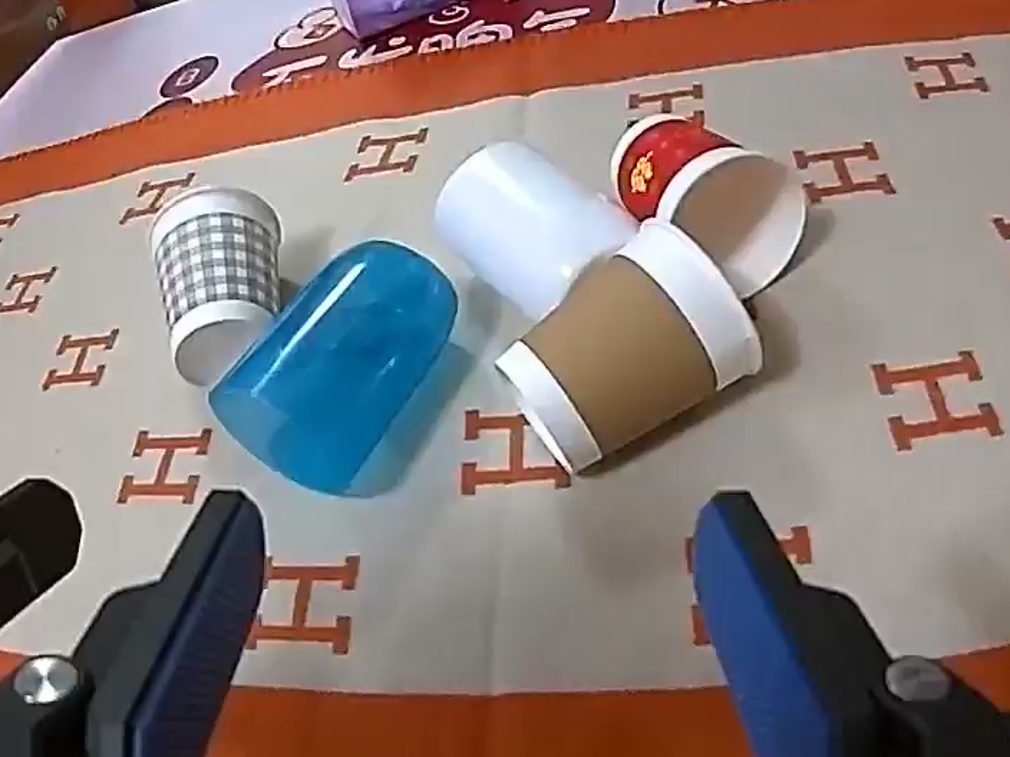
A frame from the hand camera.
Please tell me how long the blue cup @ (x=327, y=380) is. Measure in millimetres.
112 millimetres
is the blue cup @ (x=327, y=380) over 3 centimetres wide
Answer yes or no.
yes
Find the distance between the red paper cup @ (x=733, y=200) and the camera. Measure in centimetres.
36.2 centimetres
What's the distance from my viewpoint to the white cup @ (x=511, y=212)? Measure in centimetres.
38.5 centimetres
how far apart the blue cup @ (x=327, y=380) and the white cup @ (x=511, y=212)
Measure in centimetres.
10.9 centimetres
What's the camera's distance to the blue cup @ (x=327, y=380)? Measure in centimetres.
35.0 centimetres
